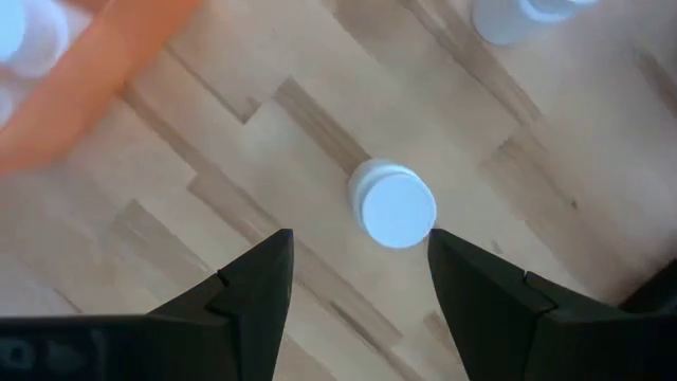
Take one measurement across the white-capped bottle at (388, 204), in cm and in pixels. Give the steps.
True span ≈ 3.5 cm
Edges: (364, 229), (417, 176)
Span in the image = √((417 − 364)² + (229 − 176)²) = 75 px
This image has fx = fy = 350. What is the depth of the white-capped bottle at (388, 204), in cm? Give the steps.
Depth = focal length × true span ÷ span in the image = 350 × 3.5 ÷ 75 = 16.3 cm
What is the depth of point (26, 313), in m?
0.241
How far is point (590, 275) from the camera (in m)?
0.245
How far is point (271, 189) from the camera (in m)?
0.230
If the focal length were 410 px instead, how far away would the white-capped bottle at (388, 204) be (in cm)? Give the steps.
Depth = focal length × true span ÷ span in the image = 410 × 3.5 ÷ 75 = 19.1 cm
